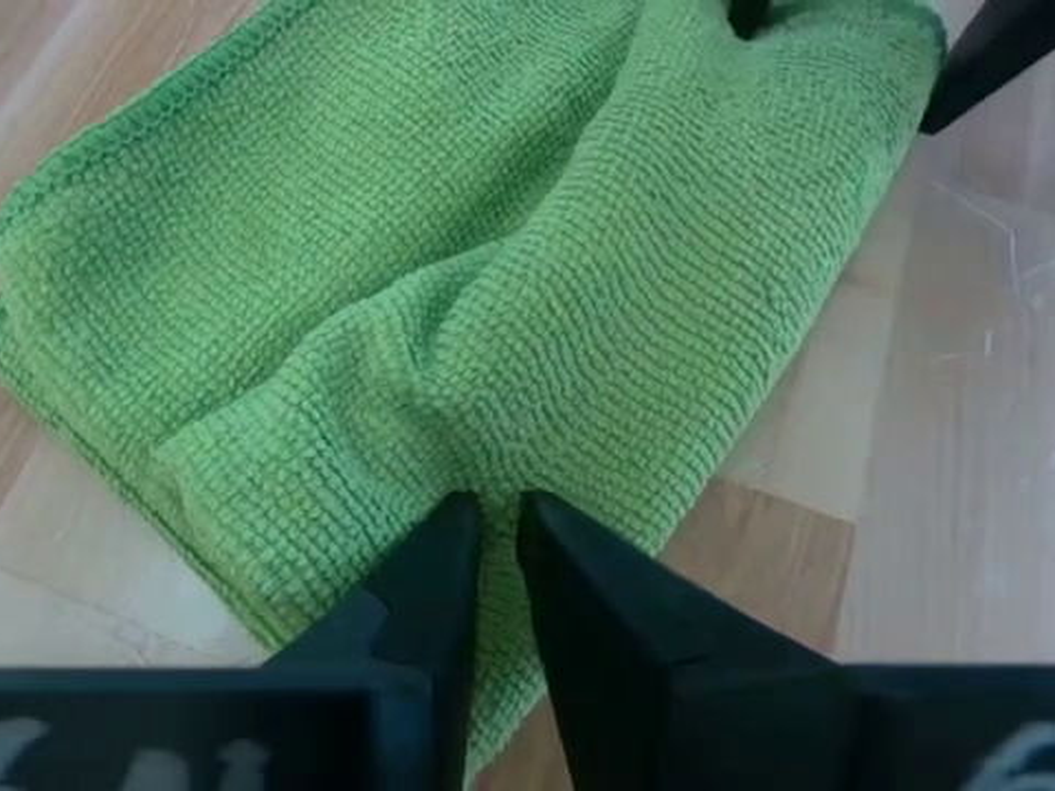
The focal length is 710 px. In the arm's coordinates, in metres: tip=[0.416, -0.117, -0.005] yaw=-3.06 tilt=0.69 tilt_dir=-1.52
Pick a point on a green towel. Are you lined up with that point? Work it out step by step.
Green towel: pixel (425, 262)
Where the gripper would land if lowered vertically: (492, 528)
Gap right in the image: about -0.010 m
Gap up in the image: about 0.046 m
Image right, in the arm's axes = (cos(yaw), sin(yaw)) = (cos(-3.06), sin(-3.06)) = (-0.997, -0.082)
Image up, in the arm's axes = (-sin(yaw), cos(yaw)) = (0.082, -0.997)
Move = gap right * image right + gap up * image up = -0.010 * (-0.997, -0.082) + 0.046 * (0.082, -0.997) = (0.014, -0.045) m
Goal = tip + move = (0.416, -0.117) + (0.014, -0.045) = (0.430, -0.162) m
Length of the move = sqrt(0.014^2 + (-0.045)^2) = 0.047 m
Lined up (within 0.02 m)? 0.047 >= 0.02, so no
